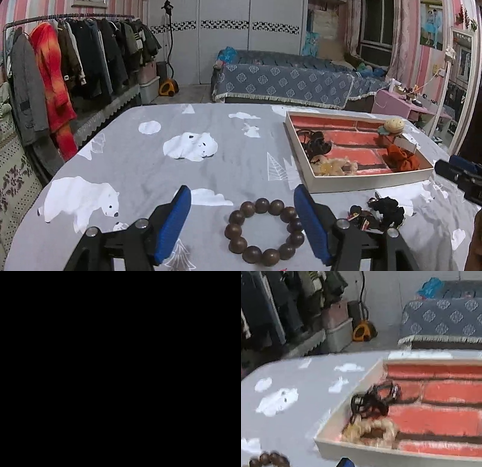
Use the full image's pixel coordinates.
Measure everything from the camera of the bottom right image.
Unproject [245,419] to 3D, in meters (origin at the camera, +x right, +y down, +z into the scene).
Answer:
(-0.255, 0.093, 0.442)

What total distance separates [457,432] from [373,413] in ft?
0.39

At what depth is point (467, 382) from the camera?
0.37 meters

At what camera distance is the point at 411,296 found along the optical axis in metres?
3.38

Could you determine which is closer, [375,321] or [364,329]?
[364,329]

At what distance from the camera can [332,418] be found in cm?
31.5

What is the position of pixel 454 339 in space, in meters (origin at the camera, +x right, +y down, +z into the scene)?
(0.603, -0.205, 1.442)

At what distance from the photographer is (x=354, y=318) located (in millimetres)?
3415

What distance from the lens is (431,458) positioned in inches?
8.10

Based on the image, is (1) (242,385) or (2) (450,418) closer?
(2) (450,418)

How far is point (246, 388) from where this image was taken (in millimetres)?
591

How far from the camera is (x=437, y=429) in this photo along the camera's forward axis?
282mm

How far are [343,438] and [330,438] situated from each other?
0.77 inches

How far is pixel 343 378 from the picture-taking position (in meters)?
0.50

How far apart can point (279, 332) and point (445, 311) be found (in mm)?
1305

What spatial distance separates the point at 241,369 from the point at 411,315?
1615 mm

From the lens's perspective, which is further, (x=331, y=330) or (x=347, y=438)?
(x=331, y=330)
